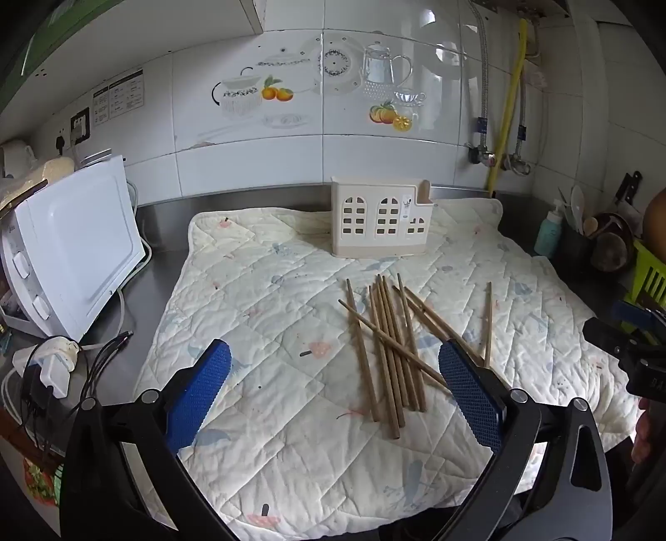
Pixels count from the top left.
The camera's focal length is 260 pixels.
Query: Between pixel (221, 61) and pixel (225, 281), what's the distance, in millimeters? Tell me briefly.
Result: It's about 454 millimetres.
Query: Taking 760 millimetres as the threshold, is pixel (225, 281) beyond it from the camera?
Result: Nope.
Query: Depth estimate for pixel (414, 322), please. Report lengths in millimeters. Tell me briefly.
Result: The depth is 334 millimetres.
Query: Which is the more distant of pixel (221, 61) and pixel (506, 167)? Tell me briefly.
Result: Pixel (506, 167) is more distant.
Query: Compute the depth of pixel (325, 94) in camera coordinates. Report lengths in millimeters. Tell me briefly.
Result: That's 438 millimetres.
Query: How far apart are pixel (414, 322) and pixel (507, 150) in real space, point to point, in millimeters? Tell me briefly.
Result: Roughly 559 millimetres in a straight line.
